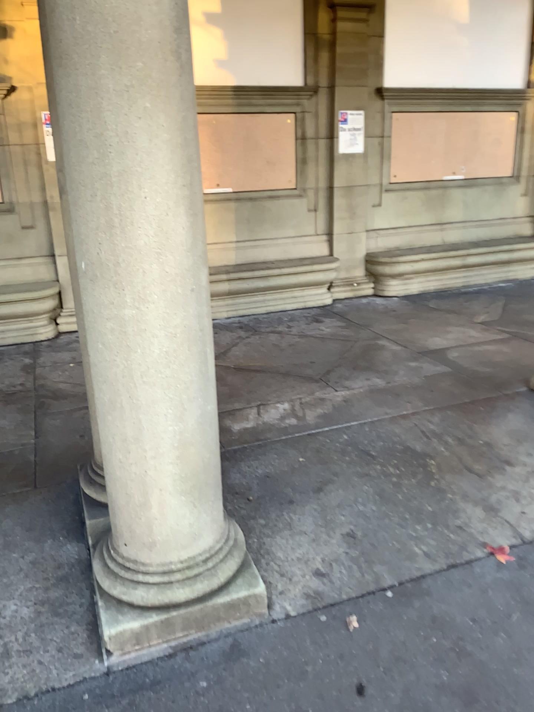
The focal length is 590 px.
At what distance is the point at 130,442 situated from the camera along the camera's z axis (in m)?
1.90

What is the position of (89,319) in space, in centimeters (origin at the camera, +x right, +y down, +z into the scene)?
(-54, -9, 181)

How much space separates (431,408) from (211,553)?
82.4 inches

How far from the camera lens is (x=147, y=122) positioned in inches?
63.5

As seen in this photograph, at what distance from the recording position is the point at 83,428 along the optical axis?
361cm

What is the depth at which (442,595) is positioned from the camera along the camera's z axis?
220 centimetres

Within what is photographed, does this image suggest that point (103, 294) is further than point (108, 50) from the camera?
Yes

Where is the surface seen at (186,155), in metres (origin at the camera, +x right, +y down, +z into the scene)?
(-0.23, -0.56, 1.71)

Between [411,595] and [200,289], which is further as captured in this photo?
[411,595]

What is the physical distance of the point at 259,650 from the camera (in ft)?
6.47

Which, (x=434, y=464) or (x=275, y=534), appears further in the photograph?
(x=434, y=464)

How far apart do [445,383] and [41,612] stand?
2.94 m

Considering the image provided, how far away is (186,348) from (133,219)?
429 mm

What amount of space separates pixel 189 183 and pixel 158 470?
2.98 ft

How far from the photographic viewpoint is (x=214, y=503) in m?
2.08

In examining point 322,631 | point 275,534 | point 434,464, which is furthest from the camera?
point 434,464

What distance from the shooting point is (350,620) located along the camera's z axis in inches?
82.4

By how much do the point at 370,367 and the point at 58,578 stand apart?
2.81m

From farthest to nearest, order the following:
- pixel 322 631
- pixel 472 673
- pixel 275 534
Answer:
pixel 275 534 > pixel 322 631 > pixel 472 673

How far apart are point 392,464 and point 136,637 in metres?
1.60

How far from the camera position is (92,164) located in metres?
1.65

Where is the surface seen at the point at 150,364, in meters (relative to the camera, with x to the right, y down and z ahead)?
(-0.36, 0.05, 1.81)

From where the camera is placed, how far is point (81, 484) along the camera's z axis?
2.71 metres
